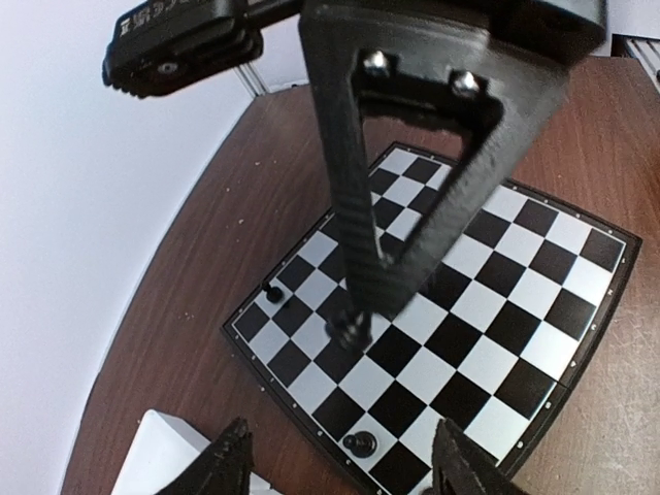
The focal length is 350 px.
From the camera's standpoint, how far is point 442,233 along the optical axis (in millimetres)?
79

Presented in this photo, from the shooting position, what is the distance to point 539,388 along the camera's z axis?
0.19 meters

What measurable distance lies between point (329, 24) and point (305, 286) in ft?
0.87

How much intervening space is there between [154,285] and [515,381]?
45.4 centimetres

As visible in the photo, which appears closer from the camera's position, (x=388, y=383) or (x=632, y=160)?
(x=388, y=383)

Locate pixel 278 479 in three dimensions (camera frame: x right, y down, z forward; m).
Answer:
(-0.049, 0.180, 0.241)

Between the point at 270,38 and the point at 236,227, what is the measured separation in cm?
42.9

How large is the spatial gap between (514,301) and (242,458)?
21.7cm

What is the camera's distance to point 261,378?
0.28 metres

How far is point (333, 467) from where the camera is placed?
0.23 m

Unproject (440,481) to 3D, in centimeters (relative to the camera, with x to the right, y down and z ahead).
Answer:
(2.8, 6.3, 8.1)

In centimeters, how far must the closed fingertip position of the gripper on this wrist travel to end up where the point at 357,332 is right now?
3.2

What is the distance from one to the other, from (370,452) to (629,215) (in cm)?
29.6

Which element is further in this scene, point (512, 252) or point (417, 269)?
point (512, 252)

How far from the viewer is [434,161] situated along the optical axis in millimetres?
338

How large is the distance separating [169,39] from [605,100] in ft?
1.52

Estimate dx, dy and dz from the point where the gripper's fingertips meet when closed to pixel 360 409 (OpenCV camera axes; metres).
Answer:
(0.014, 0.057, 0.141)

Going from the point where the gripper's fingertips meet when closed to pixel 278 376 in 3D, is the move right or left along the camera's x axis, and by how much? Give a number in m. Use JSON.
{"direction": "left", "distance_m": 0.052}

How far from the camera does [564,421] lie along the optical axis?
18.6 centimetres

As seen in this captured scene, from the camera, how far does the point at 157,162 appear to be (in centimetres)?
51.6

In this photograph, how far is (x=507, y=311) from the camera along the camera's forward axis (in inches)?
9.07

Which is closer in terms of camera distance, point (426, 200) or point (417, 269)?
point (417, 269)

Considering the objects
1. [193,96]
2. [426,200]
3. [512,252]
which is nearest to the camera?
[512,252]

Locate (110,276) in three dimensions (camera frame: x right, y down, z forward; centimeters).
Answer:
(-34.9, 3.0, 45.2)

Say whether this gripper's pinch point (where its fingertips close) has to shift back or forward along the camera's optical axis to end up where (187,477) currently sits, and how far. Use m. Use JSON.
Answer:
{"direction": "back", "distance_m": 0.033}

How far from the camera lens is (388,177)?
35.1 centimetres

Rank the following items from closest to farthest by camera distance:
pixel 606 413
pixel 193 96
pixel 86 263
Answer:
1. pixel 606 413
2. pixel 86 263
3. pixel 193 96
